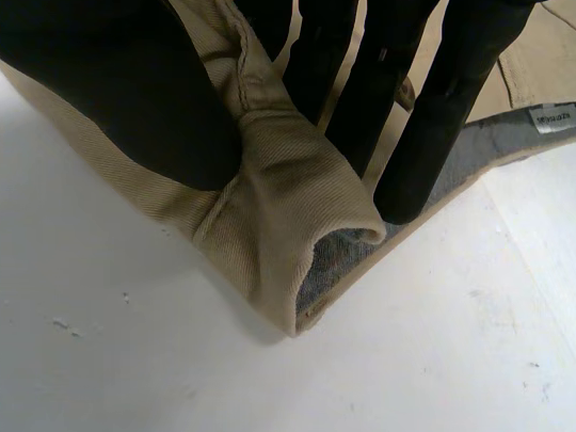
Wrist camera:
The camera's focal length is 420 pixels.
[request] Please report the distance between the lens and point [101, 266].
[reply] Roughly 11.1 cm
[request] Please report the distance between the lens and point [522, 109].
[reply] Roughly 26.6 cm
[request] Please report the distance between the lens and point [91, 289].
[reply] Roughly 10.8 cm
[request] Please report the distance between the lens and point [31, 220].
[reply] Roughly 10.5 cm
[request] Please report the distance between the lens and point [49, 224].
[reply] Roughly 10.7 cm
